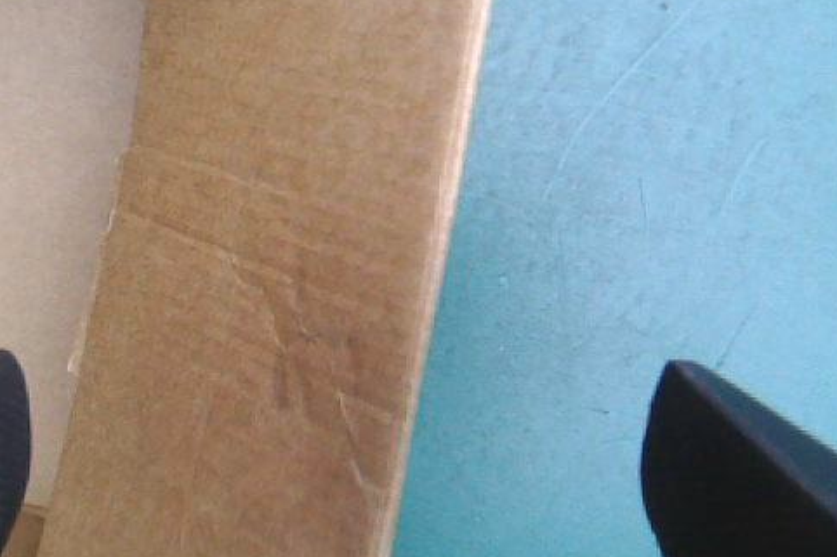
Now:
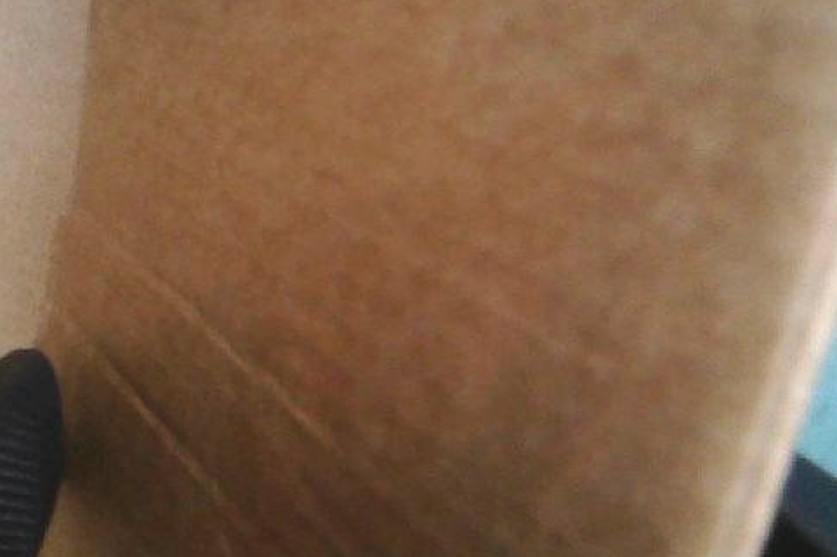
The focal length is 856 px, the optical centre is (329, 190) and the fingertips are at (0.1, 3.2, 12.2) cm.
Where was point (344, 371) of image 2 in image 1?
[301, 159]
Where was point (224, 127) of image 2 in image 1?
[233, 65]
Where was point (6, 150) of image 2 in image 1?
[106, 144]
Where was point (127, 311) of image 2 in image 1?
[172, 188]
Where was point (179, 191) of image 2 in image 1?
[206, 108]
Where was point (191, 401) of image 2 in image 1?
[217, 218]
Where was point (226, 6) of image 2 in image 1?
[232, 4]
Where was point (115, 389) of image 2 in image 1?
[165, 237]
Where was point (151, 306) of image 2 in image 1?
[189, 178]
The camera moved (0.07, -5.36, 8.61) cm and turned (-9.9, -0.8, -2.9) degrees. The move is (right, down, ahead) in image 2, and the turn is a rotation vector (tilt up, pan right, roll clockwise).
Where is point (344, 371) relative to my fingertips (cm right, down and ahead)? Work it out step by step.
In image 1: (301, 159)
Lens distortion: small
Corrected for the turn = (301, 159) rotated by (9.9, 0.8, 2.9) degrees = (318, 7)
Shift in y = 7 - 371 = -364 px
Pixels from centre = 7 - 190 = -183 px
Depth = (focal length * move down - pixels from centre * move ahead) / shift = (856 * (-5.36) - (-183) * 8.61) / (-364) = (-4588.16 - (-1575.63)) / (-364) = -3012.53 / (-364) = 8.3 cm
Right of the camera = (x - centre x) * depth / focal length = (344 - 329) * 8.3 / 856 = 0.1 cm
Down from the camera = (y - centre y) * depth / focal length = (371 - 190) * 8.3 / 856 = 1.8 cm
Offset = (right, down, depth) - fingertips = (0.1, 1.8, 8.3) - (0.1, 3.2, 12.2) = (0.0, -1.4, -3.9) cm
Between the fingers? no
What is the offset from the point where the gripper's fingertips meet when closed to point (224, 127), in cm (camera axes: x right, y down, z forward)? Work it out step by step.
In image 1: (233, 65)
Lens distortion: small
Corrected for the turn = (233, 65) rotated by (9.9, 0.8, 2.9) degrees = (252, -96)
Shift in y = -96 - 127 = -223 px
Pixels from centre = -96 - 190 = -286 px
Depth = (focal length * move down - pixels from centre * move ahead) / shift = (856 * (-5.36) - (-286) * 8.61) / (-223) = (-4588.16 - (-2462.46)) / (-223) = -2125.7 / (-223) = 9.5 cm
Right of the camera = (x - centre x) * depth / focal length = (224 - 329) * 9.5 / 856 = -1.2 cm
Down from the camera = (y - centre y) * depth / focal length = (127 - 190) * 9.5 / 856 = -0.7 cm
Offset = (right, down, depth) - fingertips = (-1.2, -0.7, 9.5) - (0.1, 3.2, 12.2) = (-1.3, -3.9, -2.7) cm
Between the fingers? no
